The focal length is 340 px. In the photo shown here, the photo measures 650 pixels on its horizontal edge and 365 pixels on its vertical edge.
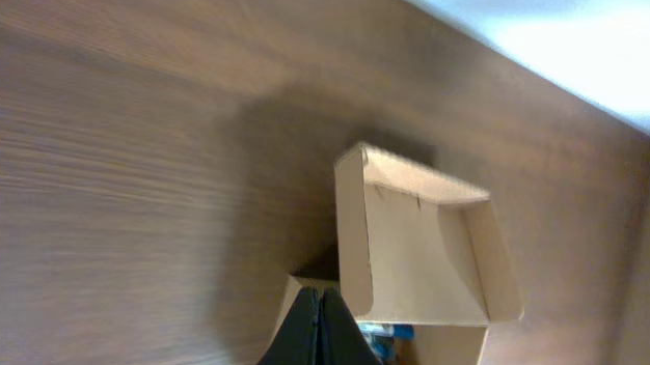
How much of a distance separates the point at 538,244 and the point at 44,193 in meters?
0.649

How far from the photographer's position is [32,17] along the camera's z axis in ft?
0.752

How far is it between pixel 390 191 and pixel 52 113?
0.953ft

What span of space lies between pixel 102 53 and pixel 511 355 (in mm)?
683

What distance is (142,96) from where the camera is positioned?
265 millimetres

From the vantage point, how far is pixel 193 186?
11.43 inches

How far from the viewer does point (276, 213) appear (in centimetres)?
32.9

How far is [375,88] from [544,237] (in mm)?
420

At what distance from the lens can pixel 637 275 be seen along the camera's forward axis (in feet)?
2.521

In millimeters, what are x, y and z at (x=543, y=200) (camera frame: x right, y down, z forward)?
(360, 30, 549)

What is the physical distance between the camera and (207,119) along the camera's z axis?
290 millimetres

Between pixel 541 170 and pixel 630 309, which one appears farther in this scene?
pixel 630 309

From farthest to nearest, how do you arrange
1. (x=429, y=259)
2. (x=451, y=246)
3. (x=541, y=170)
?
1. (x=541, y=170)
2. (x=451, y=246)
3. (x=429, y=259)

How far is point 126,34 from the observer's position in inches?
10.04

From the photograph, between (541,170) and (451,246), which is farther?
(541,170)

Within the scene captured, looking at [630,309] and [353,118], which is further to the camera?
[630,309]

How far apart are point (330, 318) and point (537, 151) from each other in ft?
1.863

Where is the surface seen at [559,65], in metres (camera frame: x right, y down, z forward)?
(0.328, -0.164, 0.467)

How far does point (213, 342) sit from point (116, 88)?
0.771 feet

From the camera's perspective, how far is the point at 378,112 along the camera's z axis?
0.373 metres

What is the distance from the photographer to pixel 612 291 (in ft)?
2.342

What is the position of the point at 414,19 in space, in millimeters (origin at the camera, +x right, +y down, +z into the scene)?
(103, -187, 383)

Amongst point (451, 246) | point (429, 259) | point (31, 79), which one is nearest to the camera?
point (31, 79)
